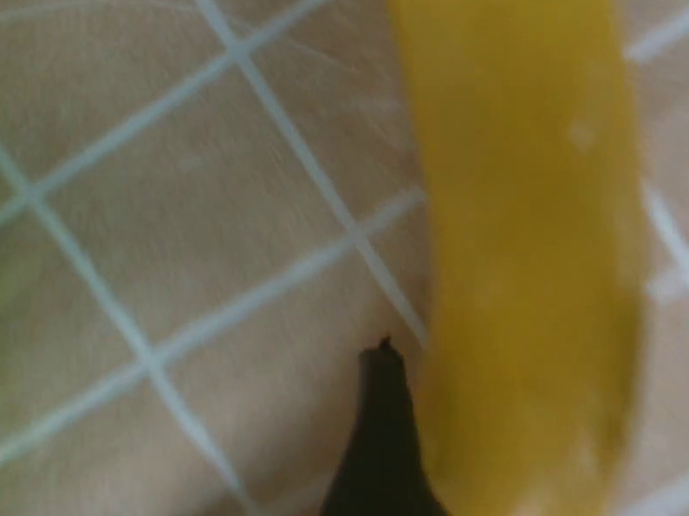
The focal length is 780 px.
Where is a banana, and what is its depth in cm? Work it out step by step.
Position in the image: (517, 109)
Edges: (428, 210), (640, 187)
Apparent size = √((640 - 428)² + (210 - 187)²) = 213 px
Physical size ≈ 3.7 cm
Distance from the camera = focal length · physical size / apparent size = 780 · 3.7 / 213 = 13.5 cm
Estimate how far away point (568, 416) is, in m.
0.14
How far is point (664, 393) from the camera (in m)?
0.16
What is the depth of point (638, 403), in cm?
16.2
